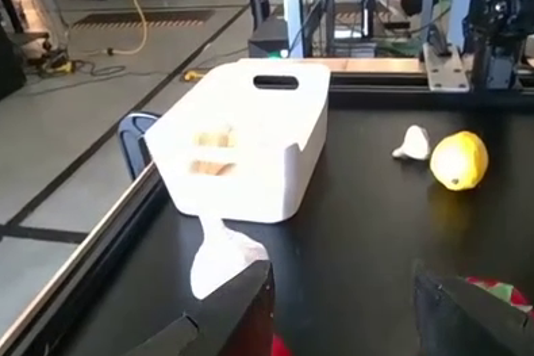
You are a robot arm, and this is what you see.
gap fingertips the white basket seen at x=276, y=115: 17.7 in
